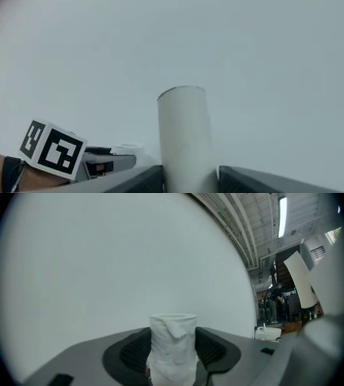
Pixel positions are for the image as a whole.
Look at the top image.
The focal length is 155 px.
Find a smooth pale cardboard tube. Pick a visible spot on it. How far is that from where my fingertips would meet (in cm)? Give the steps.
Where the fingertips would meet: pixel (181, 161), depth ≈ 10.7 cm
Smooth pale cardboard tube: pixel (188, 149), depth ≈ 10.6 cm
Forward = object depth - fingertip depth = 10.6 - 10.7 = -0.1 cm
Right of the fingertips ≈ 0.5 cm
Down from the fingertips ≈ -0.9 cm
Total distance = √(forward² + right² + down²) = √((-0.1)² + 0.5² + (-0.9)²) = 1.0 cm
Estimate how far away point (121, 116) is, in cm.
39.9
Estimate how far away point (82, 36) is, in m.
0.495
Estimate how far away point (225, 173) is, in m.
0.095
